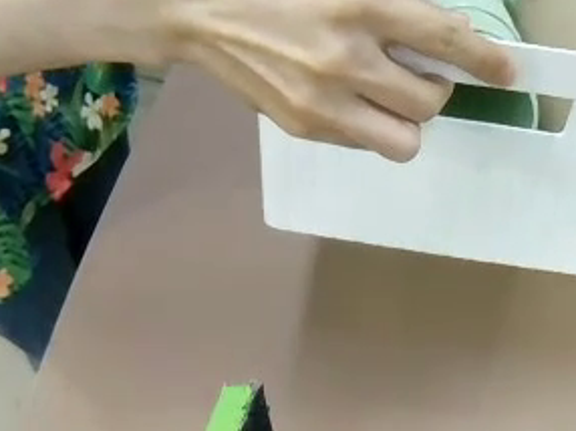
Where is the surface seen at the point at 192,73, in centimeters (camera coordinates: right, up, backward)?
(-10.4, 14.9, -76.3)

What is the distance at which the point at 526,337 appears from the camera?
0.52 m

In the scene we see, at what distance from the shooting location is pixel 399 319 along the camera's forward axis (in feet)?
1.82

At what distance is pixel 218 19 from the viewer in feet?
0.91

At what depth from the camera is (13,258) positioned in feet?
2.22

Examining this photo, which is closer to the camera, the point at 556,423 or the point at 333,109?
the point at 333,109

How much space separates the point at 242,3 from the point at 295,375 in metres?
0.34

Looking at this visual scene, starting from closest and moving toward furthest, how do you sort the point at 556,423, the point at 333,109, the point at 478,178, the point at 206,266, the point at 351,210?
the point at 333,109 < the point at 478,178 < the point at 351,210 < the point at 556,423 < the point at 206,266

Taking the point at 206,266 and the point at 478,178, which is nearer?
the point at 478,178

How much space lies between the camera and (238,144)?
693mm

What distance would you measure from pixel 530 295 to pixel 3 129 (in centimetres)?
49.4

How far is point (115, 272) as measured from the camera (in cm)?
62.9

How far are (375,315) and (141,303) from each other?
0.643 feet

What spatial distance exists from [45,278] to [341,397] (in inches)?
14.88

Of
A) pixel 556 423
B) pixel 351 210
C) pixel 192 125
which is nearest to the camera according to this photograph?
pixel 351 210

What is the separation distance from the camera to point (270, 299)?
23.10 inches

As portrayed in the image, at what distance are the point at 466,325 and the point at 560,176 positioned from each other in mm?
209

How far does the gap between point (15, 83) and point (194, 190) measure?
20.4 centimetres

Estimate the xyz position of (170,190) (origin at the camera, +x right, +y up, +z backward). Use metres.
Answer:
(-0.110, 0.022, -0.672)

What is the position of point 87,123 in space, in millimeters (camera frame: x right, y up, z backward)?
(-219, 96, -771)

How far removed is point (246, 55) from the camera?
0.926ft

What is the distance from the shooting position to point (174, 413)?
541 mm

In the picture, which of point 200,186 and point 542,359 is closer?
point 542,359
